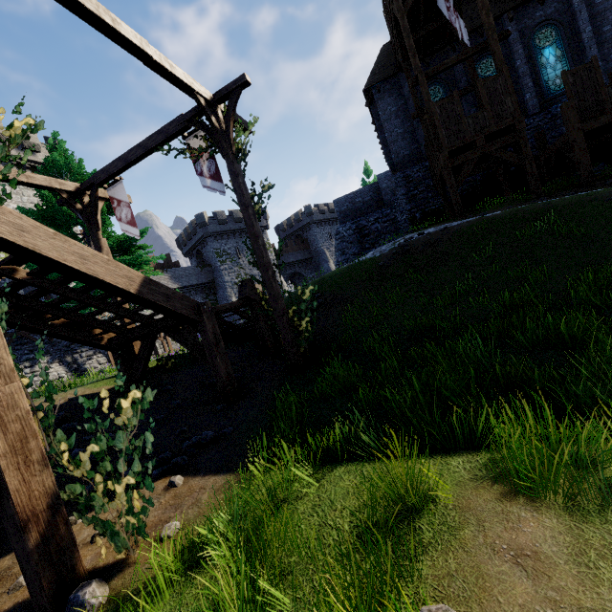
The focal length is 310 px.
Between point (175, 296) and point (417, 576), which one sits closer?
point (417, 576)

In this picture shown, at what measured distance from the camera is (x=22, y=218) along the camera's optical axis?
4.59 meters

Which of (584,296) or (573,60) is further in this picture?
(573,60)

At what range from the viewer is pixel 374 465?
3.38m

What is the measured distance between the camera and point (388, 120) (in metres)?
20.7

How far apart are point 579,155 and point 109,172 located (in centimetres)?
1721

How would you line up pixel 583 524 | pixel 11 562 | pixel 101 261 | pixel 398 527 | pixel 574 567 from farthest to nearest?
pixel 101 261 → pixel 11 562 → pixel 398 527 → pixel 583 524 → pixel 574 567

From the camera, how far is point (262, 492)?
3377mm

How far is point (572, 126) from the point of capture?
12.0 metres

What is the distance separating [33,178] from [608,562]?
13258 millimetres

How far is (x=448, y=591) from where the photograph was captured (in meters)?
1.90

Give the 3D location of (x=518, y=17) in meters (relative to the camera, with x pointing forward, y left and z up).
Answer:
(17.58, -12.22, 16.56)

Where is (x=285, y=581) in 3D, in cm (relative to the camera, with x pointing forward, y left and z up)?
(232, 16, -209)

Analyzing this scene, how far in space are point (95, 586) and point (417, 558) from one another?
278 cm

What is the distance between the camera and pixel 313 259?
57.3m

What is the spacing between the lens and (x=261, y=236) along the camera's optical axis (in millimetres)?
8438

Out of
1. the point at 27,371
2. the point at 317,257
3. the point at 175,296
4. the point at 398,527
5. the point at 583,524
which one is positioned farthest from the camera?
the point at 317,257

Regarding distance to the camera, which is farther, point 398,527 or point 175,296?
point 175,296

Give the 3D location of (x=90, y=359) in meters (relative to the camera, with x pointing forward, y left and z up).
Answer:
(27.17, 19.15, -4.71)

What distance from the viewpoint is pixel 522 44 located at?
17.7m

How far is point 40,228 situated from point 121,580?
4.89 m

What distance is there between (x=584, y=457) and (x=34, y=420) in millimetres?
5103

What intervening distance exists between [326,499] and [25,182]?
452 inches
